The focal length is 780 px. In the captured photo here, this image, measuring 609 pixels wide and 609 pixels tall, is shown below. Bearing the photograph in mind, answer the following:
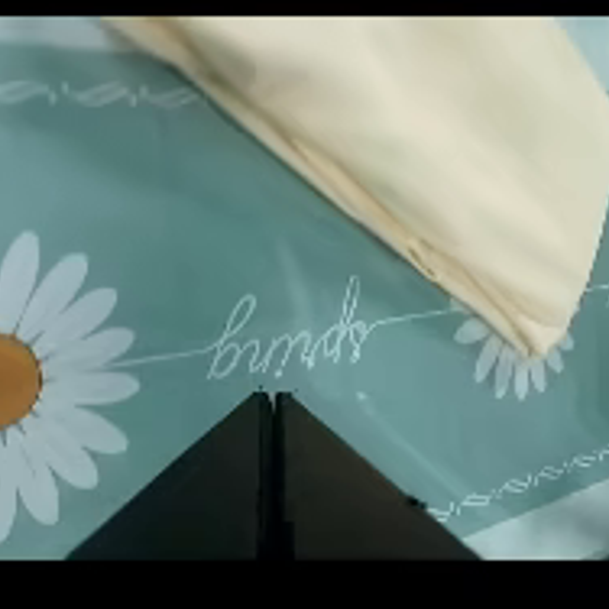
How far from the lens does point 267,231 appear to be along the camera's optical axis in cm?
37.1

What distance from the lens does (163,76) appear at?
1.119 feet

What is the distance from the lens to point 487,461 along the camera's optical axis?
461 millimetres

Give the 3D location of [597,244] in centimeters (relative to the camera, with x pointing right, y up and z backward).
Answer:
(19.5, 4.0, -52.3)

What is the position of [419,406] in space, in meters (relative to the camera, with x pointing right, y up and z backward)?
(0.063, -0.056, -0.427)

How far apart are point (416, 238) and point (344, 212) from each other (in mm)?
49

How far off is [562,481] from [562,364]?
0.246 ft

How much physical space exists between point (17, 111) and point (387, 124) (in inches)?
7.22

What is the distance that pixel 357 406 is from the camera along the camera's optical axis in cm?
40.1

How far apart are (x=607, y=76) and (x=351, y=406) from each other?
0.308 metres

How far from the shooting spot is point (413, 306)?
426 millimetres

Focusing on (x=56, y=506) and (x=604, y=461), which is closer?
(x=56, y=506)

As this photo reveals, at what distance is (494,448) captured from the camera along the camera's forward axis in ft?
1.522

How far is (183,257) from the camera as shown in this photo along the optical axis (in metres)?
0.344

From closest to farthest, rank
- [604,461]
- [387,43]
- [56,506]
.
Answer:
[56,506], [387,43], [604,461]

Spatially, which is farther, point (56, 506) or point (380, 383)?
point (380, 383)

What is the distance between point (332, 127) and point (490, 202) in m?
0.118

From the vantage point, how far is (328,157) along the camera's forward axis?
0.387 meters

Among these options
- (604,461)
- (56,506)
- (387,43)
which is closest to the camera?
(56,506)

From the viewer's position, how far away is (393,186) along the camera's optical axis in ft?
1.329

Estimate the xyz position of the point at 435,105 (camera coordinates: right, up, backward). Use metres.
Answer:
(0.072, 0.109, -0.427)

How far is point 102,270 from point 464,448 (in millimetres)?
238

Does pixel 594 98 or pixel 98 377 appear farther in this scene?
pixel 594 98
